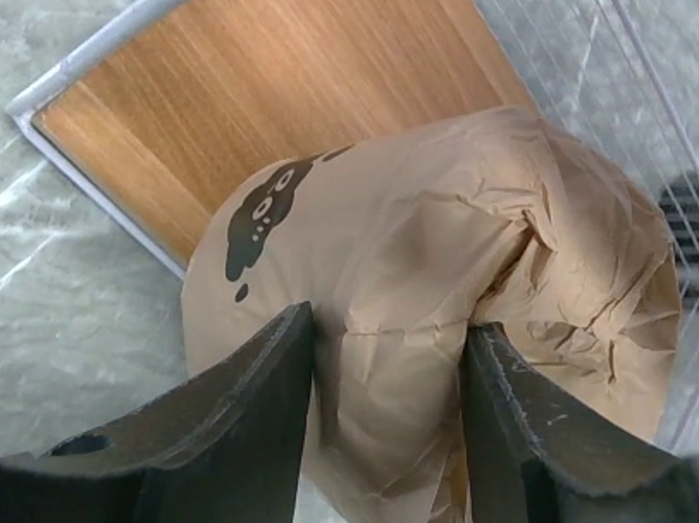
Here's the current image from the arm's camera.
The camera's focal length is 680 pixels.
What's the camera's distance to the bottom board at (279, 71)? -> The depth is 26.9cm.
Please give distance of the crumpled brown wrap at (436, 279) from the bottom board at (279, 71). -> About 17.0cm, straight-line.
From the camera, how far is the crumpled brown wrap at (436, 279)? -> Roughly 12.4cm.
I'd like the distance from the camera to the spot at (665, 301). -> Approximately 15.9cm.
